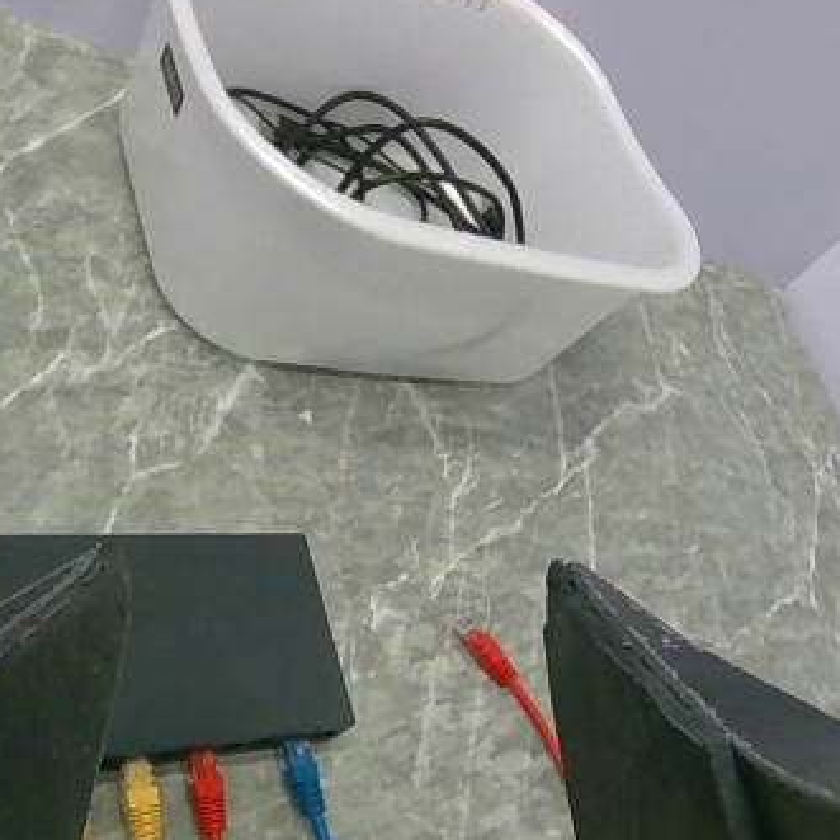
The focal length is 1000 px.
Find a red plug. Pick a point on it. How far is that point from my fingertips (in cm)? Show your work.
Where the fingertips would meet: at (334, 579), depth: about 14.9 cm
Red plug: at (206, 782), depth: about 41.1 cm
Forward = object depth - fingertip depth = 41.1 - 14.9 = 26.2 cm
Right of the fingertips: about -6.4 cm
Down from the fingertips: about 11.6 cm
Distance = sqrt(forward^2 + right^2 + down^2) = sqrt(26.2^2 + (-6.4)^2 + 11.6^2) = 29.4 cm
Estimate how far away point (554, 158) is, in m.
0.73
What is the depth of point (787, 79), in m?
0.82
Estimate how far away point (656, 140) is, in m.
0.85
